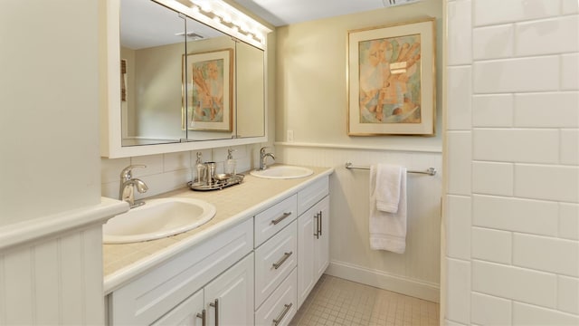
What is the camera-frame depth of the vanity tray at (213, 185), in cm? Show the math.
Opposite edges: (188, 187), (243, 180)
Actual size parallel to the image plane ≈ 32.8 cm
Size in pixels = sqrt((243 - 188)^2 + (187 - 180)^2) = 55 px
Focal length ≈ 300 px
Distance = focal length * actual size / size in pixels = 300 * 32.8 / 55 = 178.9 cm
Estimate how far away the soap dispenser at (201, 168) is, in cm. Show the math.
Opposite edges: (201, 152), (201, 185)
Actual size parallel to the image plane ≈ 19.5 cm
Size in pixels = 185 - 152 = 33 px
Distance = focal length * actual size / size in pixels = 300 * 19.5 / 33 = 177.3 cm
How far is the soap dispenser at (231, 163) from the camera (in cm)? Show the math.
Opposite edges: (230, 148), (230, 175)
Actual size parallel to the image plane ≈ 18.9 cm
Size in pixels = 175 - 148 = 27 px
Distance = focal length * actual size / size in pixels = 300 * 18.9 / 27 = 210.0 cm
